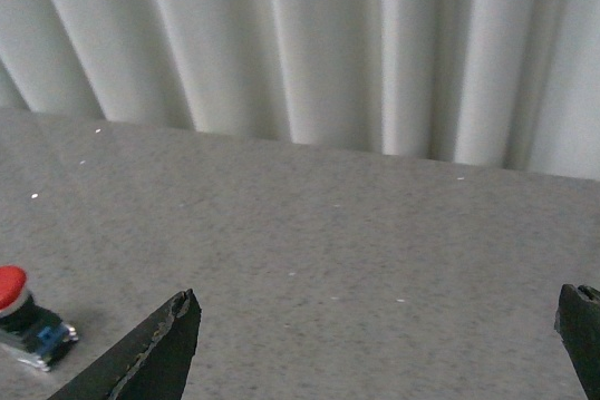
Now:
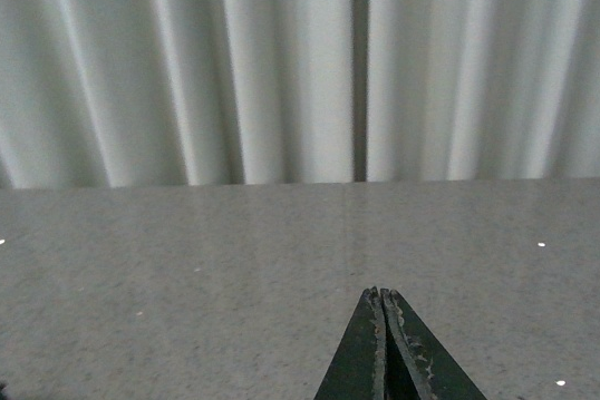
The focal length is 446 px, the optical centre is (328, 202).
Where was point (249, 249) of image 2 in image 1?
[468, 284]
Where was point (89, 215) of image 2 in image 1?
[272, 192]
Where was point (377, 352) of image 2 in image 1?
on the gripper
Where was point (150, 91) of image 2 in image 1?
[352, 43]
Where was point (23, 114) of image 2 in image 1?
[212, 63]
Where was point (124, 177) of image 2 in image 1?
[310, 144]
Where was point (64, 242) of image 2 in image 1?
[244, 227]
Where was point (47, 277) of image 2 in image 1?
[226, 278]
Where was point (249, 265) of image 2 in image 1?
[470, 315]
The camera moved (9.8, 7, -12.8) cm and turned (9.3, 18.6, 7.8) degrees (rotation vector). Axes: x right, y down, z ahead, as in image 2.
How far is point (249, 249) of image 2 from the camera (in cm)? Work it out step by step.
Same point in image 1: (468, 284)
Lens distortion: small
Without the rotation = (468, 284) rotated by (-9.3, -18.6, -7.8) degrees = (336, 346)
Parallax in y = 346 - 249 = 97 px
Pixels from centre = 346 - 202 = 144 px
Depth = (focal length * move down - pixels from centre * move ahead) / parallax = (446 * 7 - 144 * (-12.8)) / 97 = (3122 - (-1843.2)) / 97 = 4965.2 / 97 = 51.2 cm
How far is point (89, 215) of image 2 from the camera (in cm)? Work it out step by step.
Same point in image 1: (272, 192)
Lens distortion: small
Without the rotation = (272, 192) rotated by (-9.3, -18.6, -7.8) degrees = (116, 287)
Parallax in y = 287 - 215 = 72 px
Pixels from centre = 287 - 202 = 85 px
Depth = (focal length * move down - pixels from centre * move ahead) / parallax = (446 * 7 - 85 * (-12.8)) / 72 = (3122 - (-1088)) / 72 = 4210 / 72 = 58.5 cm
